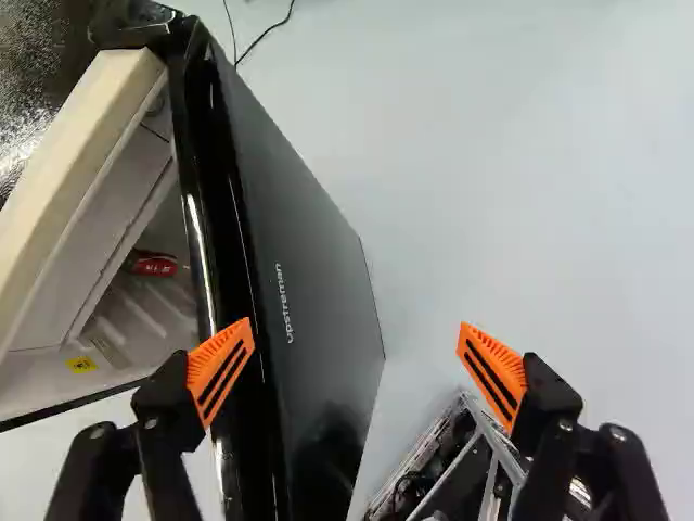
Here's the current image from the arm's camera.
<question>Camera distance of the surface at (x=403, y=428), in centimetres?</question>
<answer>90 cm</answer>
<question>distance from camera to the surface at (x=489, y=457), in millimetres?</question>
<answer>525 mm</answer>
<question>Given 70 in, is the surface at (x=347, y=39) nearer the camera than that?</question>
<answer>yes</answer>
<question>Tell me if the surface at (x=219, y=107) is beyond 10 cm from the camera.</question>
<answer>yes</answer>
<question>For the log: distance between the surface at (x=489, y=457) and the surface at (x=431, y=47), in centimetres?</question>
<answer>136 cm</answer>
